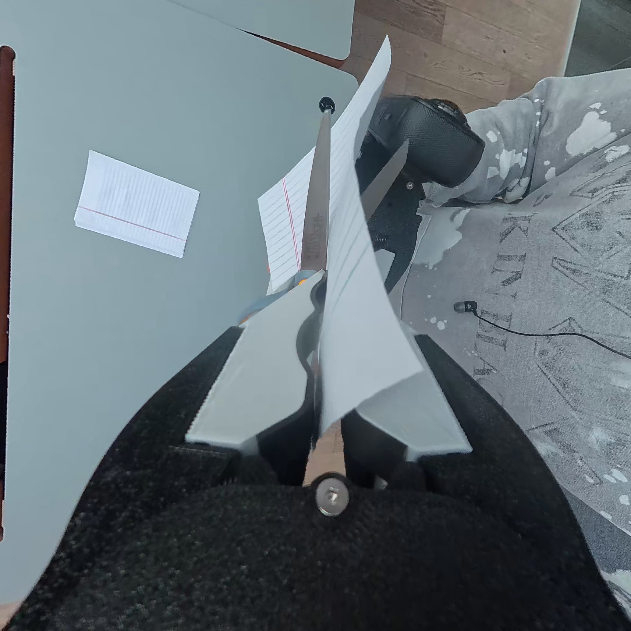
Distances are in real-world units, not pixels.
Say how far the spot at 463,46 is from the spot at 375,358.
~201.1cm
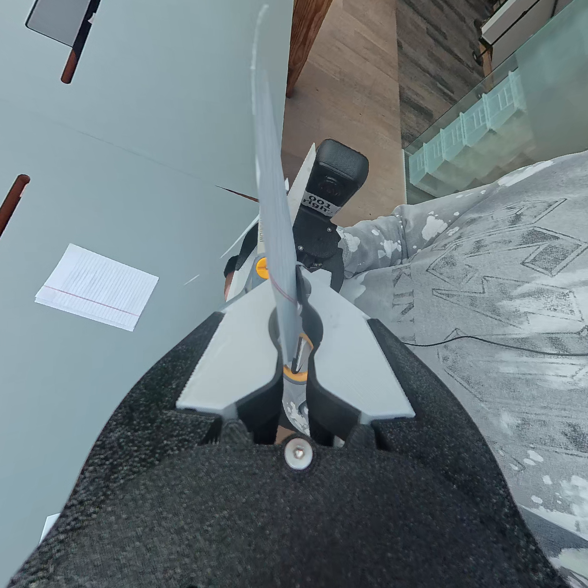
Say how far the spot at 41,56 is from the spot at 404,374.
~105.3cm
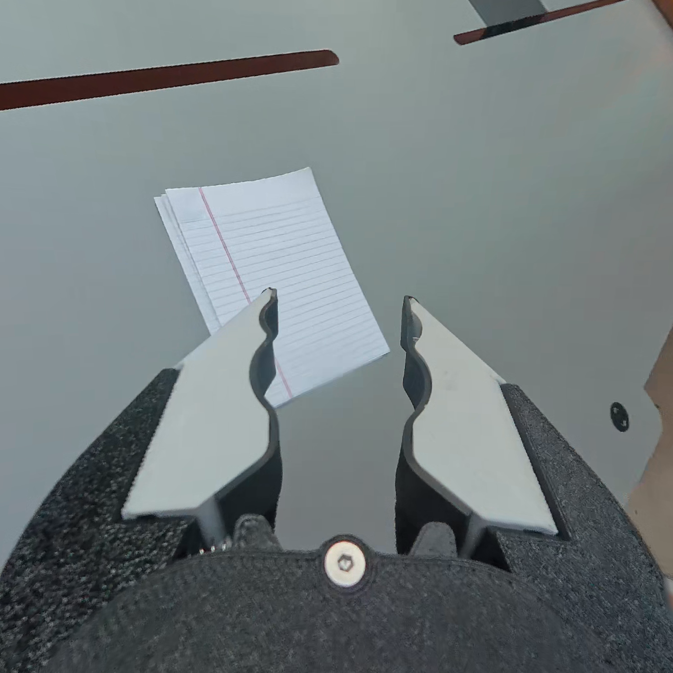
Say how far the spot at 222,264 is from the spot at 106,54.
~19.5cm
